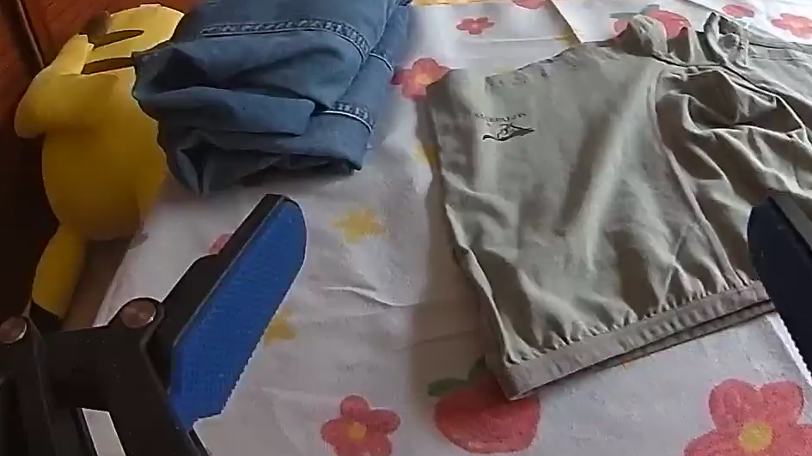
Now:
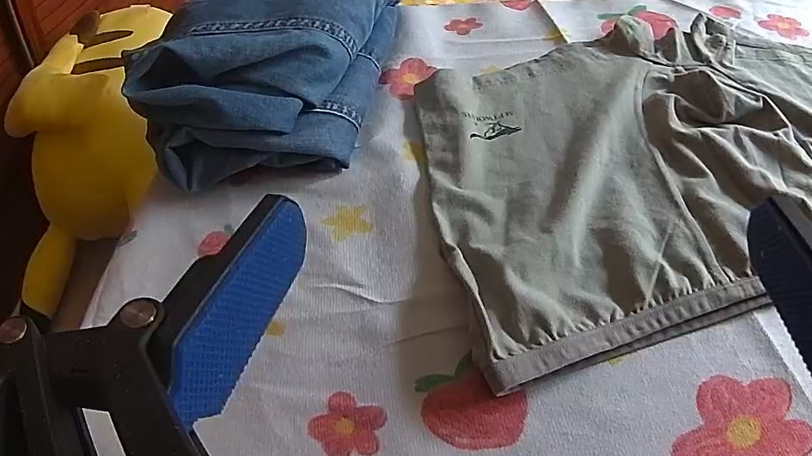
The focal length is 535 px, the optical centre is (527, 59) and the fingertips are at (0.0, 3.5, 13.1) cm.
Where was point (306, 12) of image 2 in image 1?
[318, 13]
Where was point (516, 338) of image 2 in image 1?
[530, 342]
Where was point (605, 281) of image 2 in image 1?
[619, 284]
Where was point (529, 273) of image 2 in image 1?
[543, 277]
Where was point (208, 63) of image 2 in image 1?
[219, 66]
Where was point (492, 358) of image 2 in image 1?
[505, 362]
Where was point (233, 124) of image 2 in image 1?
[244, 127]
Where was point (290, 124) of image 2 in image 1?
[302, 126]
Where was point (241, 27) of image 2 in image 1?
[252, 28]
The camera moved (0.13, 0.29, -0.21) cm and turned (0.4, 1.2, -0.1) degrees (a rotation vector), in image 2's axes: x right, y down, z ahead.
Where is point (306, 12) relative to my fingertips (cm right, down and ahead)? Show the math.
Match in image 1: (318, 13)
Lens distortion: small
Corrected for the turn = (318, 13) rotated by (-0.4, -1.2, 0.1) degrees = (305, 16)
Shift in y = 16 - 12 = 4 px, too small to triangulate
Depth by eye ≈ 33.3 cm
Right of the camera ≈ -14.7 cm
Down from the camera ≈ -3.1 cm
From the fingertips = (right, down, depth) - fingertips = (-14.7, -3.1, 33.3) - (0.0, 3.5, 13.1) = (-14.7, -6.6, 20.2) cm
Would the fingertips close on that exact spot? no
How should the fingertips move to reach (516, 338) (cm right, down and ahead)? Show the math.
Match in image 1: (530, 342)
Lens distortion: too large to triangulate
Depth by eye ≈ 21.8 cm
Right of the camera ≈ -0.5 cm
Down from the camera ≈ 12.6 cm
From the fingertips = (right, down, depth) - fingertips = (-0.5, 12.6, 21.8) - (0.0, 3.5, 13.1) = (-0.5, 9.1, 8.7) cm
Would the fingertips close on that exact spot? no
